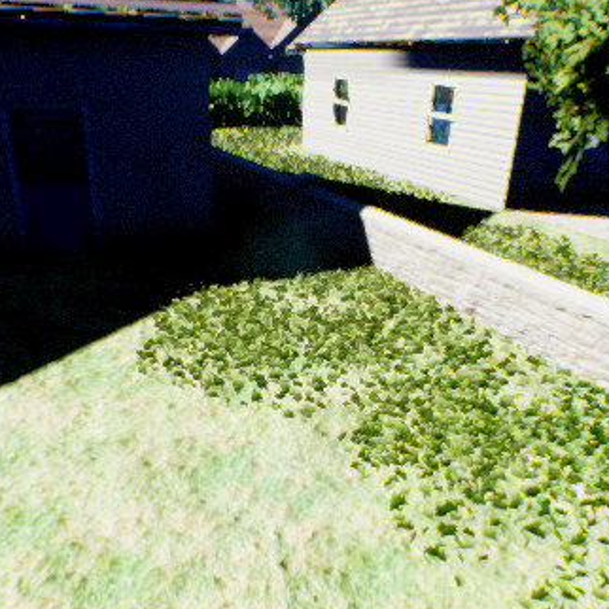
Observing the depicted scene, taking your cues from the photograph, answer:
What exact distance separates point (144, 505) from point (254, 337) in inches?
118

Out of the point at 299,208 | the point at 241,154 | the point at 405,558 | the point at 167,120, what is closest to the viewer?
the point at 405,558

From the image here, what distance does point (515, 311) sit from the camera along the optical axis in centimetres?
708

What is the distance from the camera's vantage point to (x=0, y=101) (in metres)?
8.95

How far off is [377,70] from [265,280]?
11.1 m

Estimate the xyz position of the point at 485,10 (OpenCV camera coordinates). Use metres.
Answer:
(4.07, -6.60, 14.52)

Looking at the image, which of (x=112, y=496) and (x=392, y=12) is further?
(x=392, y=12)

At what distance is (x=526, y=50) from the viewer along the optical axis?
8393mm

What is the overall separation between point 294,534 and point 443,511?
3.61 ft

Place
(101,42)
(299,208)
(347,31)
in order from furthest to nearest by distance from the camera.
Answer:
(347,31) > (299,208) > (101,42)

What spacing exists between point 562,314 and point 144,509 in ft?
15.4

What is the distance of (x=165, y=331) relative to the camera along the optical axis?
714 cm

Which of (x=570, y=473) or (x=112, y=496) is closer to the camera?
(x=112, y=496)

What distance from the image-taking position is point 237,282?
29.1 feet

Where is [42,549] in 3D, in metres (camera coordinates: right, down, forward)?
(-1.72, 1.62, 3.80)

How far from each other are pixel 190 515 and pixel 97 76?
7575mm

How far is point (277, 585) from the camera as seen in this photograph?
3613 mm

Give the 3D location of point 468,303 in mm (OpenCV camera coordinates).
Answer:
(2071, 19, 7794)

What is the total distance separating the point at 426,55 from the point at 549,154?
13.5ft

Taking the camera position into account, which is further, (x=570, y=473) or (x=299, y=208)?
(x=299, y=208)

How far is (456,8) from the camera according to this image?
1550 cm

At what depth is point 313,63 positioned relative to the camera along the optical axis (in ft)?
68.9

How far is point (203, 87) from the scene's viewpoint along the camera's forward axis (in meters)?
10.2
